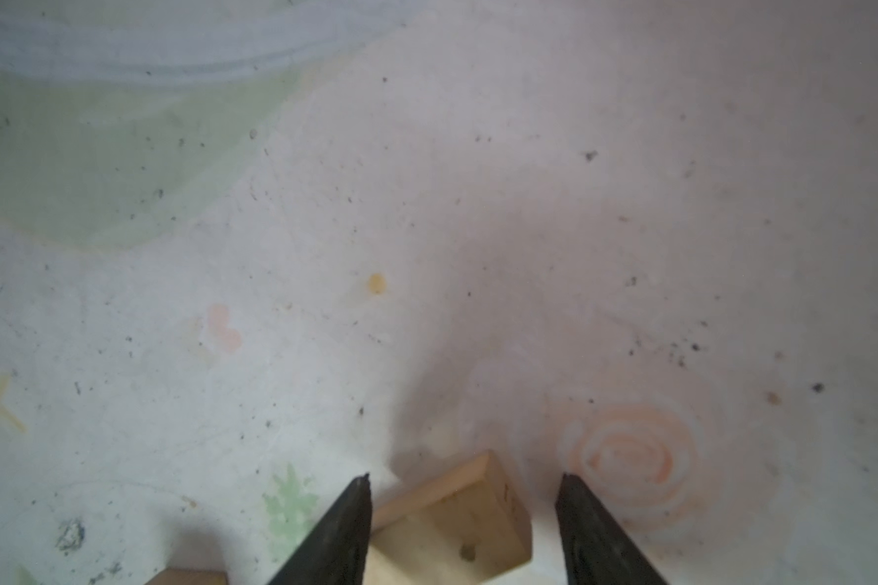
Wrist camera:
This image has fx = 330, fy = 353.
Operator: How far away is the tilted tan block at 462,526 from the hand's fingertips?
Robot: It's 0.7 cm.
